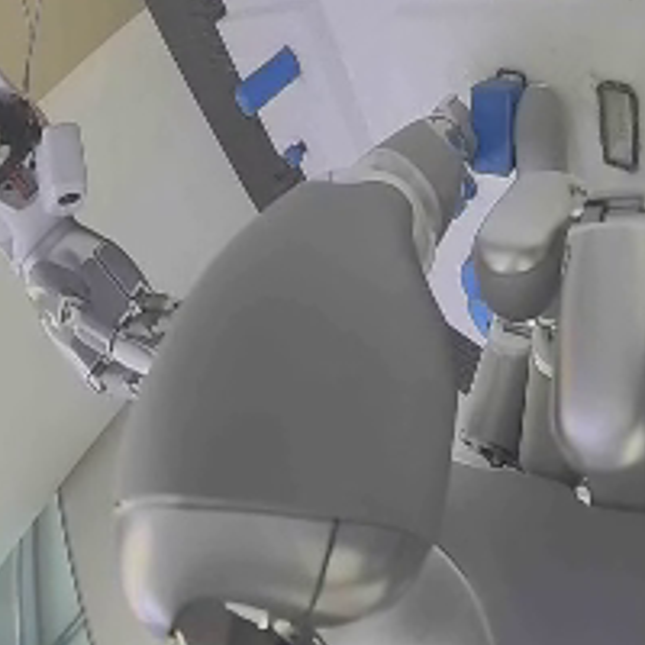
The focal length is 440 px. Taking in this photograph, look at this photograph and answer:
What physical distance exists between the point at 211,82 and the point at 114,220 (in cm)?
96.3

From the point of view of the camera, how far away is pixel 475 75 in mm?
133

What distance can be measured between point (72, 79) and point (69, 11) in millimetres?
168

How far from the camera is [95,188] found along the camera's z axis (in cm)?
127.0

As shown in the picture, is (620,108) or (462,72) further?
(462,72)

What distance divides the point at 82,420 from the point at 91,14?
3.230 ft

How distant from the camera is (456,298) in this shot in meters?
0.298

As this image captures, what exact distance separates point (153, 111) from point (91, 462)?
107.3cm

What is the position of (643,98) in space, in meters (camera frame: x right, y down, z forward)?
(0.081, -0.045, 0.084)

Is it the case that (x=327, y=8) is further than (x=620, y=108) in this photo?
Yes

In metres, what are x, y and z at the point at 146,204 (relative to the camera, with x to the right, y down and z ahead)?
(-0.585, -0.284, 1.388)

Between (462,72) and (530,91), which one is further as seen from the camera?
(462,72)

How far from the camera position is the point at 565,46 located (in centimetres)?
9.6

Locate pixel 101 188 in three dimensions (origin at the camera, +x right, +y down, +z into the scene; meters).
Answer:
(-0.704, -0.300, 1.291)

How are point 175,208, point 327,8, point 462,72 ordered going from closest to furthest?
point 462,72 < point 327,8 < point 175,208

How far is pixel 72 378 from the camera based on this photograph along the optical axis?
4.233ft

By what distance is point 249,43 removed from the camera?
0.275 meters

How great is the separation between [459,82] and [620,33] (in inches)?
2.70

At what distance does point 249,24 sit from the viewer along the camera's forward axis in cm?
25.8

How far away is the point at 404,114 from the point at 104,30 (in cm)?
135.5

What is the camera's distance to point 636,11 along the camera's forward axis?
7.3 cm

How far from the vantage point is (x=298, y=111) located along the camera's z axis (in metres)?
0.281

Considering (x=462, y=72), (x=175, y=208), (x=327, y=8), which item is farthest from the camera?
(x=175, y=208)
